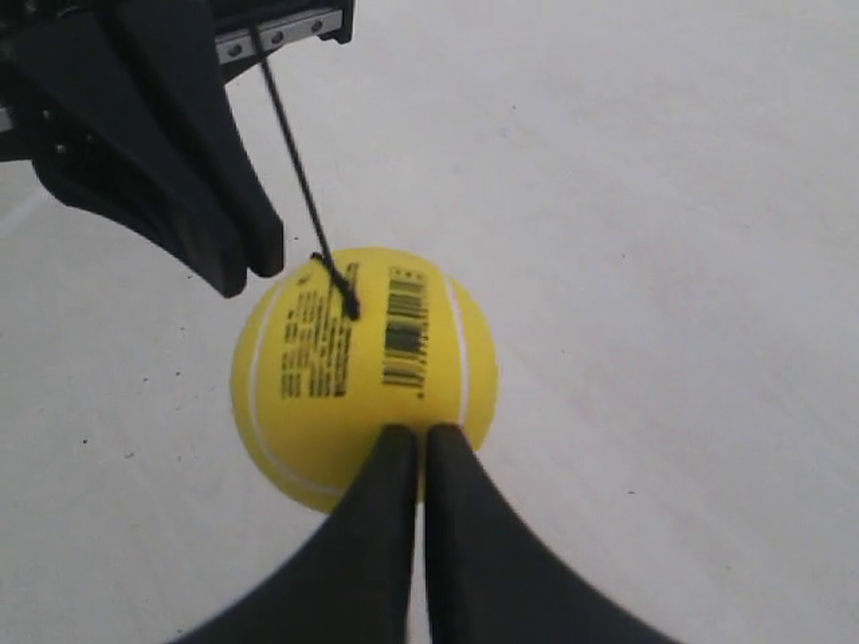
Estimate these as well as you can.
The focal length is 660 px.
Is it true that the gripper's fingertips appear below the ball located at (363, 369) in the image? Yes.
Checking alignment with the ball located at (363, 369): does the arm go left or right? Pretty sure it's left.
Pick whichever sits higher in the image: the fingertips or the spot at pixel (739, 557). In the image, the fingertips appear higher than the spot at pixel (739, 557).
